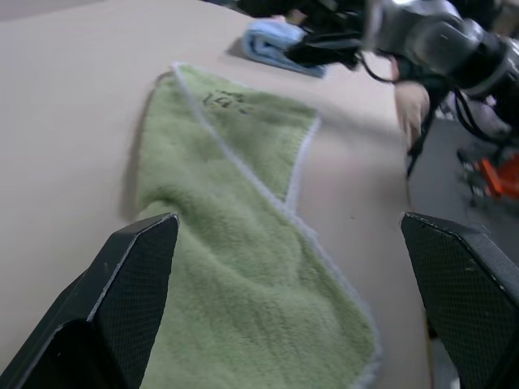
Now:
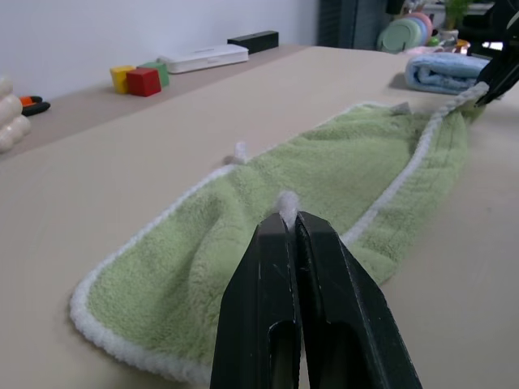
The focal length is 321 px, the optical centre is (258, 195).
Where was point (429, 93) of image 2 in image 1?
[263, 65]
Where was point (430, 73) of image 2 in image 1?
[264, 44]
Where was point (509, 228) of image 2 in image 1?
[294, 218]
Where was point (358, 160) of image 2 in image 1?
[169, 143]
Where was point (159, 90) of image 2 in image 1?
out of view
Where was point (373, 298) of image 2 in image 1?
on the gripper
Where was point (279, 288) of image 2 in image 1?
on the gripper
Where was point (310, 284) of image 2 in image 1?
on the gripper
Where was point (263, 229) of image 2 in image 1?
on the gripper
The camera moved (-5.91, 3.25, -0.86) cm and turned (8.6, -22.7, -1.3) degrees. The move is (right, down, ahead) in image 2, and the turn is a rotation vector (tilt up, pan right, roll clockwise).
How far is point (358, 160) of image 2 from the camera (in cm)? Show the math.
Match in image 1: (169, 143)
Lens distortion: small
Corrected for the turn = (169, 143) rotated by (-8.6, 22.7, 1.3) degrees = (300, 193)
Parallax in x = 300 - 358 = -58 px
Pixels from centre = 300 - 258 = 42 px
Depth = (focal length * move right - pixels from centre * move ahead) / parallax = (321 * (-5.91) - 42 * (-0.86)) / (-58) = (-1897.11 - (-36.12)) / (-58) = -1860.99 / (-58) = 32.1 cm
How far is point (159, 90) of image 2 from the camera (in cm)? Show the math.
Match in image 1: out of view, so can't triangulate
Estimated depth: about 57.1 cm
